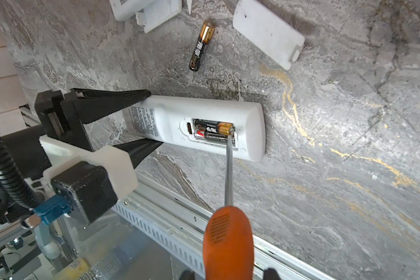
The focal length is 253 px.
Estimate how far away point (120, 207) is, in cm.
48.0
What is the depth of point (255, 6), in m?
0.181
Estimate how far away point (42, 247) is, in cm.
87.0
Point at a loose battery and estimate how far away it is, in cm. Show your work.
Pixel: (201, 46)
Opposite edges: (192, 70), (210, 22)
Size in pixels = sqrt((210 - 192)^2 + (70 - 22)^2) = 51 px
Actual size ≈ 4.4 cm
Depth = focal length * actual size / size in pixels = 253 * 4.4 / 51 = 21.8 cm
